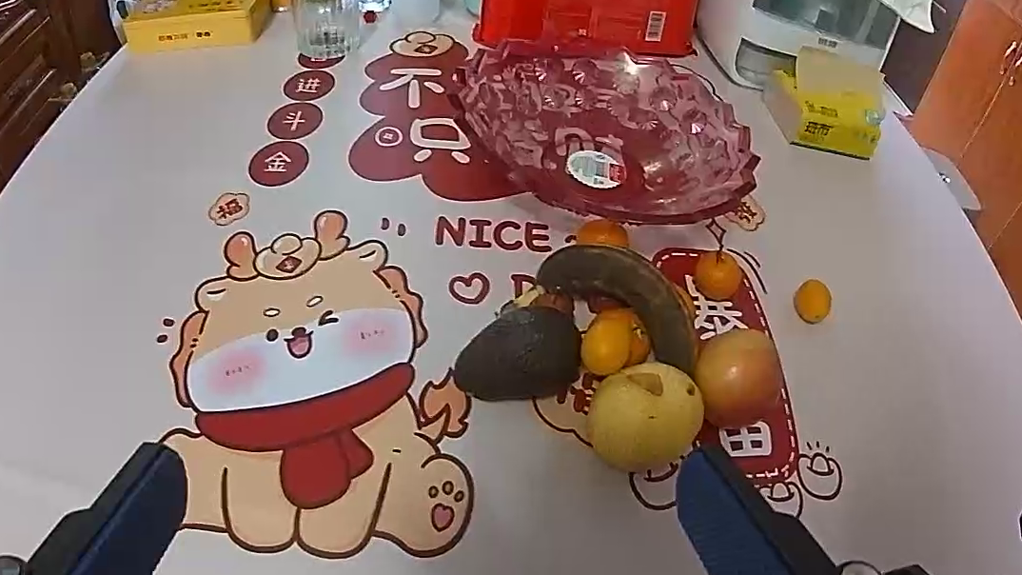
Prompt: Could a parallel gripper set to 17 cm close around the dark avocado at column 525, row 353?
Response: Yes.

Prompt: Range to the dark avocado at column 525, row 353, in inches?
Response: Roughly 13.6 in.

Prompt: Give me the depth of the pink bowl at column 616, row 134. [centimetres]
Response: Roughly 55.7 cm.

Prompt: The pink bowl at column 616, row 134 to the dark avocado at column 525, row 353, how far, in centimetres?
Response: Roughly 31.5 cm.

